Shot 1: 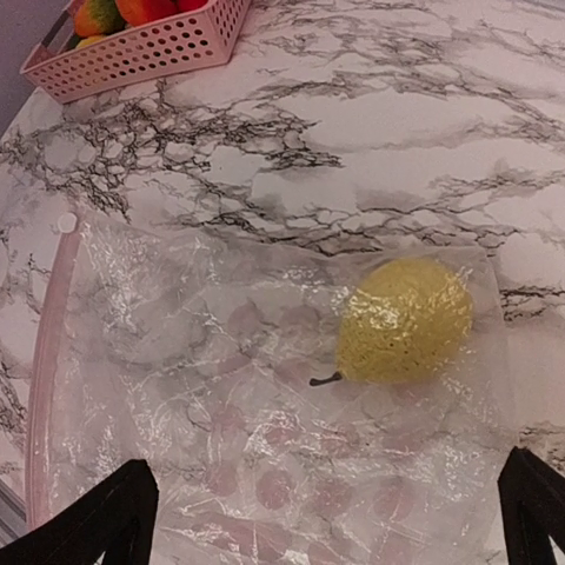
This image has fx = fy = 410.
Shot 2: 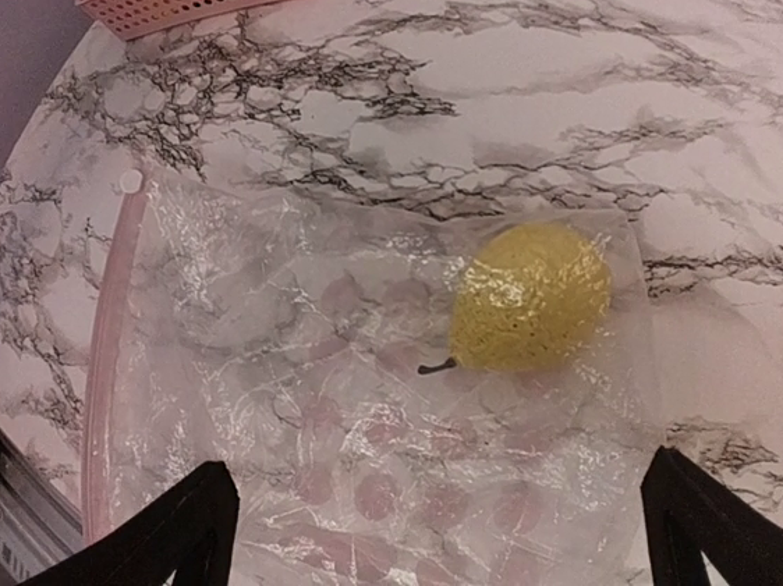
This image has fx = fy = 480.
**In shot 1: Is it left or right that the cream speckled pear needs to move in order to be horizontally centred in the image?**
left

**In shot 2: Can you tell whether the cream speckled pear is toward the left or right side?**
right

